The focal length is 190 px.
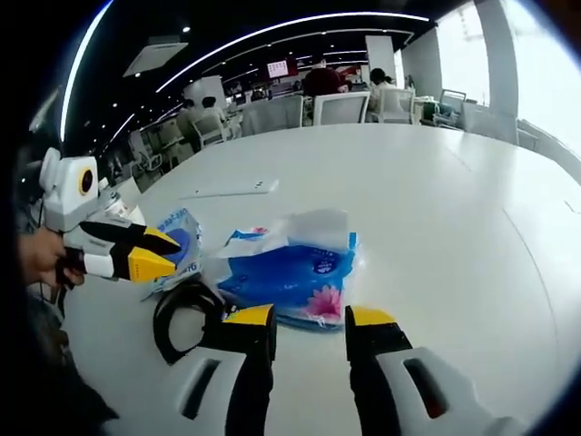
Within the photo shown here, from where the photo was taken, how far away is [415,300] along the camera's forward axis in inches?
6.36

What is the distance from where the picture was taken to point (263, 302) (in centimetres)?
16.7

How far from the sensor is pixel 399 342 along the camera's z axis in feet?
0.204

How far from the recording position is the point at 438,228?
0.228 meters

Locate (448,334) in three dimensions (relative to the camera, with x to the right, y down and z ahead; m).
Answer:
(0.136, 0.110, 0.121)

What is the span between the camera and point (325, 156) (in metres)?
0.486

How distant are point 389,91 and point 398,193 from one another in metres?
2.240

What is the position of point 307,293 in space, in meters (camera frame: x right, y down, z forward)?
(0.000, 0.065, 0.161)

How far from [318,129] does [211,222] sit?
2.115 feet

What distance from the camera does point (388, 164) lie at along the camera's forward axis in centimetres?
40.1

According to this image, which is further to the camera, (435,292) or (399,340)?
(435,292)

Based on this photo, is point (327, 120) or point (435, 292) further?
point (327, 120)

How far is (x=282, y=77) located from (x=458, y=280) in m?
3.746

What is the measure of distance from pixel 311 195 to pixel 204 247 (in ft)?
0.677

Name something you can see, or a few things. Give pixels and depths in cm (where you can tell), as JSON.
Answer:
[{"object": "wipes pack", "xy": [190, 230], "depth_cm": 29.3}, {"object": "cable coil", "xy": [186, 313]}, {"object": "tissue pack", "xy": [290, 272], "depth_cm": 17.7}]

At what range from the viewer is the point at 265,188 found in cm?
39.4

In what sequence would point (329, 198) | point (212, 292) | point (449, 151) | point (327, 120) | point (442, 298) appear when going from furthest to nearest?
point (327, 120), point (449, 151), point (329, 198), point (212, 292), point (442, 298)

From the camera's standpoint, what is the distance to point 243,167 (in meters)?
0.532
